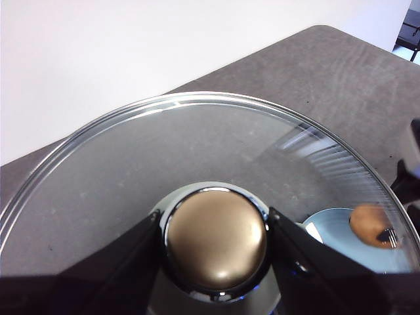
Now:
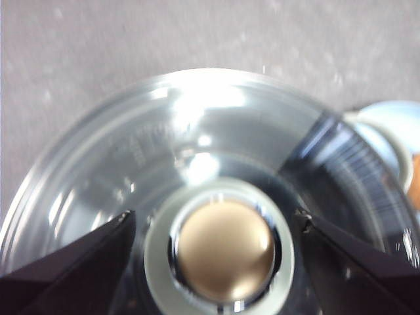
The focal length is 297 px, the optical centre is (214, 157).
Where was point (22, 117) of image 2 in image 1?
hidden
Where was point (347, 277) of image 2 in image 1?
on the gripper
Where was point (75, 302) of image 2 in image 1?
on the gripper
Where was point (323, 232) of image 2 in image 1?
on the gripper
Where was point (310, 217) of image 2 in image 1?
on the gripper
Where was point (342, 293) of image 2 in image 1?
on the gripper
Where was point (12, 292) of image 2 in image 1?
on the gripper
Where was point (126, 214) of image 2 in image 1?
on the gripper
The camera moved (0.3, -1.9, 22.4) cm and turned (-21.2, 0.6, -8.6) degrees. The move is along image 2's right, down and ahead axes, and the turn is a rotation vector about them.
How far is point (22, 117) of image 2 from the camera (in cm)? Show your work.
Match in image 1: hidden, so can't triangulate
Depth by eye ≈ 34.1 cm
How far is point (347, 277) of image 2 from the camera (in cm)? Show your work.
Match in image 1: it moves with the camera, so can't triangulate
Depth by eye ≈ 9.1 cm
